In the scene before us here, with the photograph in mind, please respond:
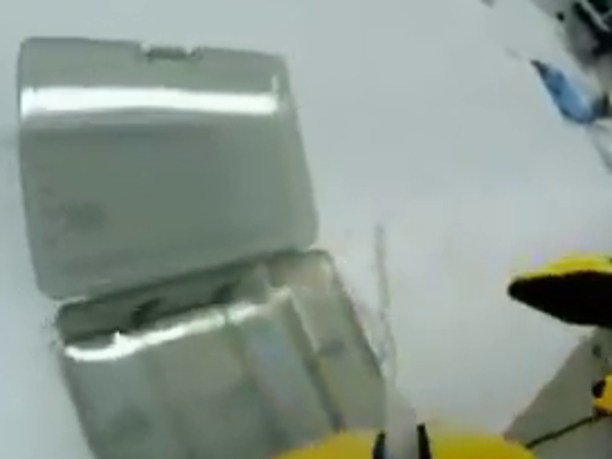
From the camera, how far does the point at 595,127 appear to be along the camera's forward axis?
1.00 m

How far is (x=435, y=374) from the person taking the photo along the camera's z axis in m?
0.36

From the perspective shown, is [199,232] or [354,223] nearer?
[199,232]

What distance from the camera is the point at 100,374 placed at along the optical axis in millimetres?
219

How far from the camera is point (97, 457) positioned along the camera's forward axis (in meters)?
0.20

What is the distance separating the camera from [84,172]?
210mm

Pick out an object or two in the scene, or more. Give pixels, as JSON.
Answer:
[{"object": "thin clear divider", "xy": [385, 349]}, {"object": "clear plastic case", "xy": [205, 372]}]

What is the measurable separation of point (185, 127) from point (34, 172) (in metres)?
0.09

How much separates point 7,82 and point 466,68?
613 millimetres

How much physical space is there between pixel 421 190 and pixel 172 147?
0.28 m

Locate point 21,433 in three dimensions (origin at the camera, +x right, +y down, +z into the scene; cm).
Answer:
(-14.0, 9.5, 18.4)

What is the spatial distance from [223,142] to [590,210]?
2.447ft

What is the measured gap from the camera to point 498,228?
20.05 inches

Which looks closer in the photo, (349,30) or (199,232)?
(199,232)

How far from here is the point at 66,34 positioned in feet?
0.92

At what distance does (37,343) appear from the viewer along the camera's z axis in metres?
0.21

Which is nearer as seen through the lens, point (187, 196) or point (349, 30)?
point (187, 196)

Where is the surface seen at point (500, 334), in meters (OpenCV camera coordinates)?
(0.187, 0.104, 0.431)
